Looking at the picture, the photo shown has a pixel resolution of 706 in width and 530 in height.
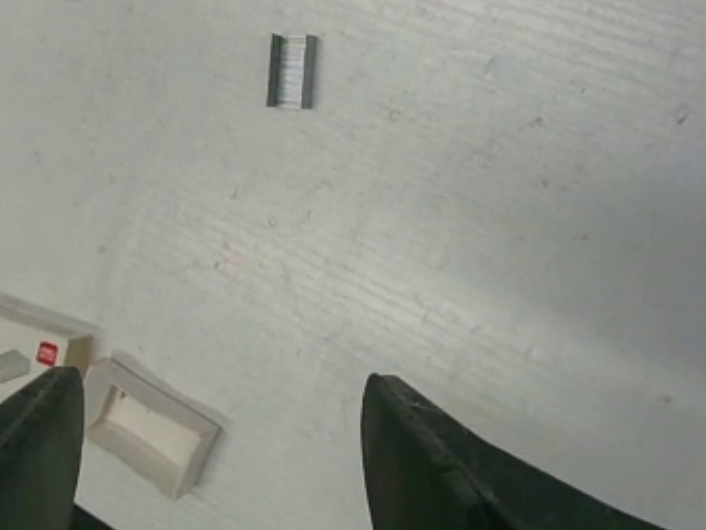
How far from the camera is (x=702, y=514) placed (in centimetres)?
25.5

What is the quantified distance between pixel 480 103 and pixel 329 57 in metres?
0.051

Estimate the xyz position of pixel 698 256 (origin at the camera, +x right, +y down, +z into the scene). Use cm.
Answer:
(9.6, -0.2, 24.6)

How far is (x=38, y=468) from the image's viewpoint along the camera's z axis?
0.359ft

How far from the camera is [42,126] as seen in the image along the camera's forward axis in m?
0.307

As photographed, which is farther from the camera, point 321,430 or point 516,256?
point 321,430

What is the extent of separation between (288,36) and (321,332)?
0.099m

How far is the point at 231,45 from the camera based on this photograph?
27.9 centimetres

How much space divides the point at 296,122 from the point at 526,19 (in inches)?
3.05

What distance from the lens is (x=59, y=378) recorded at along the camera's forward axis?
130 millimetres

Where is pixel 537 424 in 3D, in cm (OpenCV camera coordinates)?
(5.7, 5.0, 26.6)

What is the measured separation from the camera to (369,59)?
0.872ft

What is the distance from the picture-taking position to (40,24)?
11.84 inches

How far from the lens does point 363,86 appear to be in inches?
10.53

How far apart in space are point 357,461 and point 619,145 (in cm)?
13.2

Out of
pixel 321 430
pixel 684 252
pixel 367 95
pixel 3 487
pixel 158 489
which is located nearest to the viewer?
pixel 3 487

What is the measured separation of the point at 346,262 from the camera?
0.910 feet

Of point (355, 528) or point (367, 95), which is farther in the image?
point (355, 528)

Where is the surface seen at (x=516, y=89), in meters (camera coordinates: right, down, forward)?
(0.047, -0.052, 0.254)

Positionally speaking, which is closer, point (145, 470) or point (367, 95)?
point (367, 95)

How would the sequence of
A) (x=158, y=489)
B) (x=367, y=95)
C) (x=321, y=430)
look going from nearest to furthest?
(x=367, y=95)
(x=321, y=430)
(x=158, y=489)

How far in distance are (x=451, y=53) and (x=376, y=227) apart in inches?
2.30

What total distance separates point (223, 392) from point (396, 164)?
104 mm
